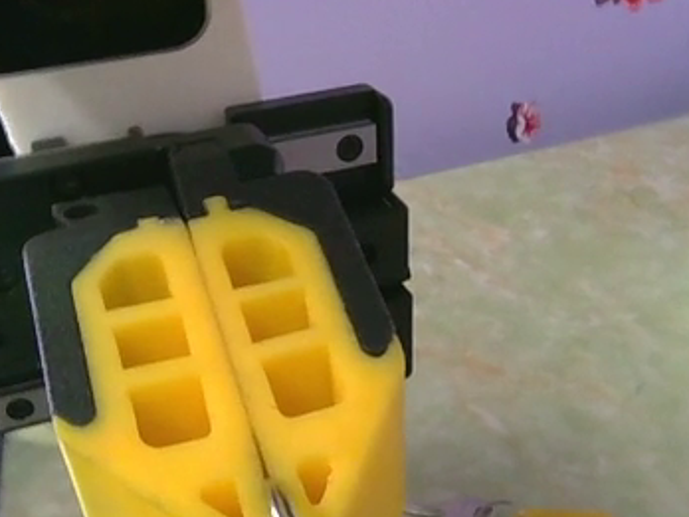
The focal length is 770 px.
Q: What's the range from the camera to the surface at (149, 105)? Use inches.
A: 5.9
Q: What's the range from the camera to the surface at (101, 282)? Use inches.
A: 4.6
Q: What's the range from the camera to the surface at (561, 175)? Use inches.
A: 26.2
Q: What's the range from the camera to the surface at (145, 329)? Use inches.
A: 4.5
